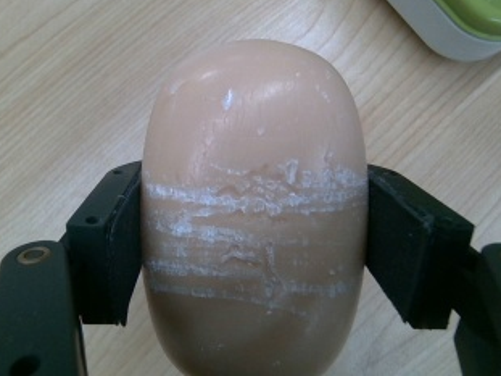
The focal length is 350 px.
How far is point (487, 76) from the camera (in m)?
0.159
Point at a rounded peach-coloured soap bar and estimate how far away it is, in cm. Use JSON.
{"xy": [255, 197], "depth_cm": 6.8}
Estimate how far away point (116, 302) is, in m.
0.069
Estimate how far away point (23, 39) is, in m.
0.171
